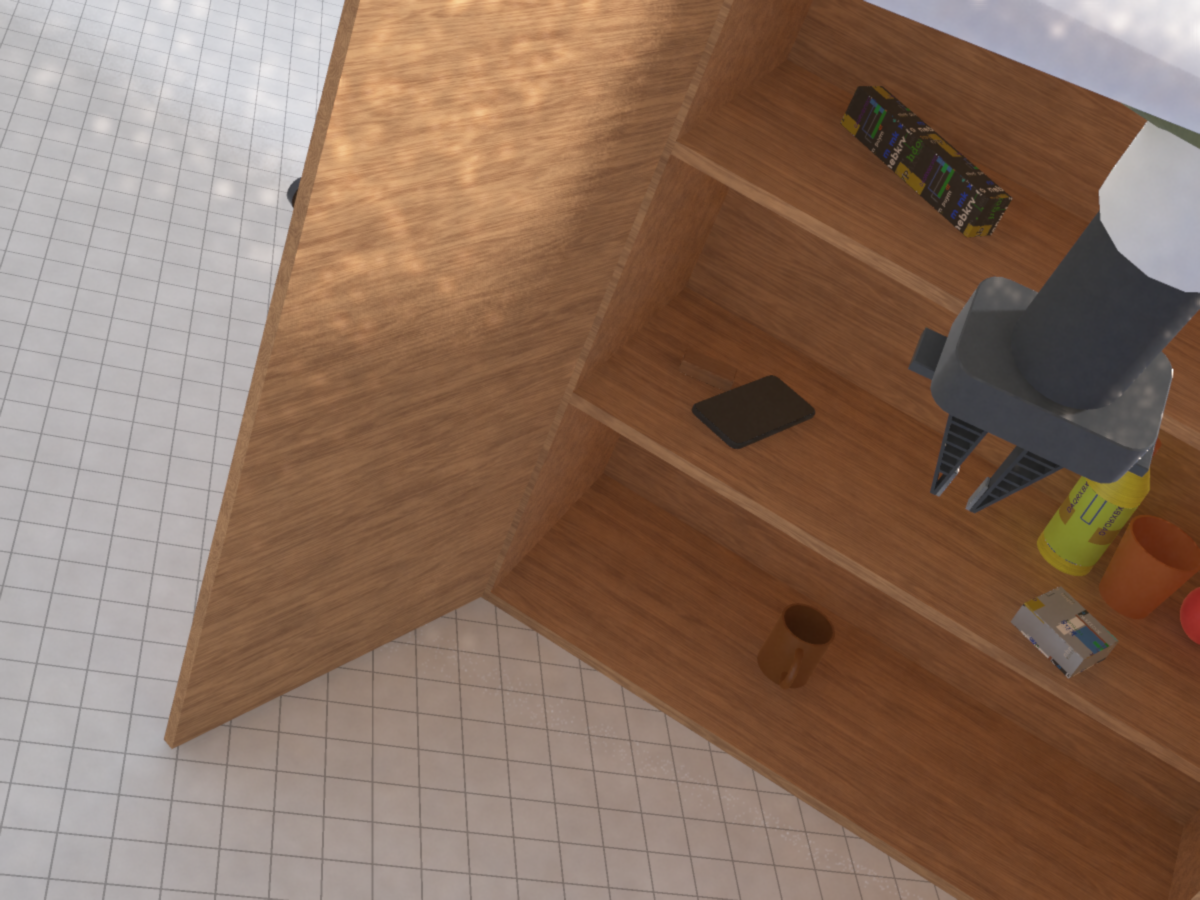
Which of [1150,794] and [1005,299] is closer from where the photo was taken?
[1005,299]

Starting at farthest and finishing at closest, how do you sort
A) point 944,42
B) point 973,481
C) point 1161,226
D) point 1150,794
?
point 1150,794
point 973,481
point 944,42
point 1161,226

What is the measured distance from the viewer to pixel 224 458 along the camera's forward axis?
183.0 centimetres

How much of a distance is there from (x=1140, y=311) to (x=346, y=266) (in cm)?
80.4

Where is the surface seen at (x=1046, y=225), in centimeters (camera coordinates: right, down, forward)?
(45.0, -22.6, 155.4)

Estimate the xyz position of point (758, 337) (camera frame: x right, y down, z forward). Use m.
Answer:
(0.186, -0.132, 1.808)

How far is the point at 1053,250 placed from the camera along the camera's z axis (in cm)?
151.4

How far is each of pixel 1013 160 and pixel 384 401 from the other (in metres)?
0.712

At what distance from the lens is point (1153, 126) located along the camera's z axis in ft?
1.485

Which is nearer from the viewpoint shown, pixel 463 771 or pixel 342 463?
pixel 342 463

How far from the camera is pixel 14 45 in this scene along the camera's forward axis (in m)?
2.363

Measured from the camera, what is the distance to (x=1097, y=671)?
154.1 cm

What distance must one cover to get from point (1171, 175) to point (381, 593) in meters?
1.244

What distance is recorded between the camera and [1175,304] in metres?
0.482

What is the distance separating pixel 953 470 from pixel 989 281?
8.9 centimetres

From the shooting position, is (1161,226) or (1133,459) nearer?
(1161,226)

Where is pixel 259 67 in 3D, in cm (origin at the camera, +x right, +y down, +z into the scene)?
(-56.5, -63.5, 256.1)

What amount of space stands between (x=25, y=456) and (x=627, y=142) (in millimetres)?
806

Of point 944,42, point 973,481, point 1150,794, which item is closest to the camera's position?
point 944,42

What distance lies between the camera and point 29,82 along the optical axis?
7.544 ft

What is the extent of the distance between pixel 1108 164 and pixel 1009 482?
1059 mm

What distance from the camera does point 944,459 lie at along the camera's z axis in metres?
0.615

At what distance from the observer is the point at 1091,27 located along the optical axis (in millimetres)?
284
